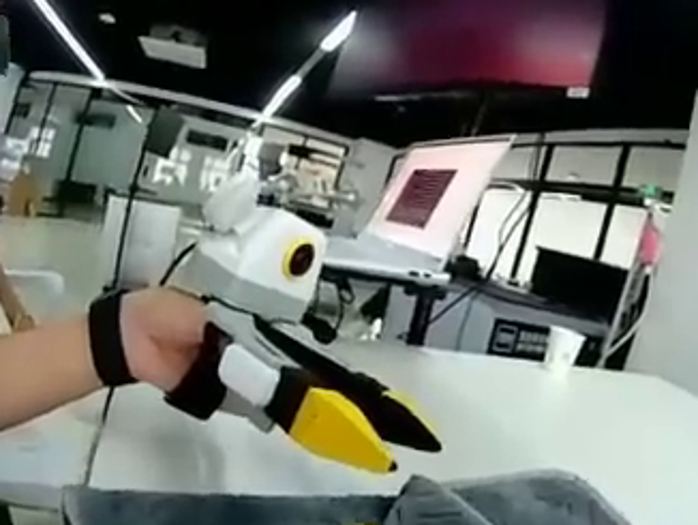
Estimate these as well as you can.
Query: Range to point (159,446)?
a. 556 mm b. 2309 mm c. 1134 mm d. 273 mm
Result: d
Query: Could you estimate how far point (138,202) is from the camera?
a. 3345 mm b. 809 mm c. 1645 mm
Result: a
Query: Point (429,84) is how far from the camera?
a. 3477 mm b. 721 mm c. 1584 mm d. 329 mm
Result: b
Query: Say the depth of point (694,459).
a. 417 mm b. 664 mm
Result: a
